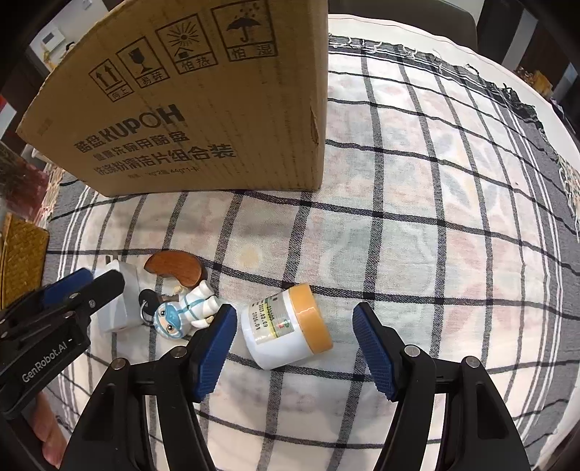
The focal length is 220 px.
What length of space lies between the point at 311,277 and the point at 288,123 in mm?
94

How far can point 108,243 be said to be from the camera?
17.1 centimetres

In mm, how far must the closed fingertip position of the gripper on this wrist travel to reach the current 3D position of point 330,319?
25

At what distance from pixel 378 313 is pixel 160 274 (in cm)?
15.7

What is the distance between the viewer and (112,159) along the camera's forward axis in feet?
0.361

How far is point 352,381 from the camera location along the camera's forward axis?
0.409ft

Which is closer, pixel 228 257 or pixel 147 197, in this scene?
pixel 228 257

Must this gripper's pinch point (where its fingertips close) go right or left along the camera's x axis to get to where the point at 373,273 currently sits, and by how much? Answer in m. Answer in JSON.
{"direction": "right", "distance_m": 0.051}

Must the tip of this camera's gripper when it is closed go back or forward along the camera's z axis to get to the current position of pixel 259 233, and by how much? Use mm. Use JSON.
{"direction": "forward", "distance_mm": 26}

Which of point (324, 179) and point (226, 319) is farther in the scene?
point (324, 179)

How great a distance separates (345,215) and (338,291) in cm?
5.2

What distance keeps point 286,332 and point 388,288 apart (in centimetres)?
7.6

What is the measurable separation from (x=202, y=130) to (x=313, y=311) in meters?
0.103

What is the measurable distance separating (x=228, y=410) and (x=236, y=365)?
1.56 inches

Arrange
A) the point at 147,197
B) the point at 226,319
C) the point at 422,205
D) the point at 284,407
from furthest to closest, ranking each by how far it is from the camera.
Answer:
1. the point at 147,197
2. the point at 422,205
3. the point at 284,407
4. the point at 226,319

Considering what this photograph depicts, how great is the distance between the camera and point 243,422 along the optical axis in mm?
123

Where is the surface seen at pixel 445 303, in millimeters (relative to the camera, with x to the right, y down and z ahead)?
(108, 38, 129)

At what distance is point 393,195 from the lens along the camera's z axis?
0.498 ft

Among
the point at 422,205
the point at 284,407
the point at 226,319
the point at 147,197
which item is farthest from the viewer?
the point at 147,197

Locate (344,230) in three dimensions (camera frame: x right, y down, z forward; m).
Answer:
(0.035, -0.013, 0.149)

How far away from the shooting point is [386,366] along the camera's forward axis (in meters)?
0.065

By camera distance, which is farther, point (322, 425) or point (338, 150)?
point (338, 150)

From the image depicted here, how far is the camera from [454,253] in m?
0.136

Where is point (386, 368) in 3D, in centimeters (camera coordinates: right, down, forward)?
(3.2, 4.1, 6.4)

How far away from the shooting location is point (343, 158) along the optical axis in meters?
0.163

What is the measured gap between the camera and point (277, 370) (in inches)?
5.17

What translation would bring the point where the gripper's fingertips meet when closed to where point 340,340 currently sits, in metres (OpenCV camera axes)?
(0.029, 0.022, 0.003)
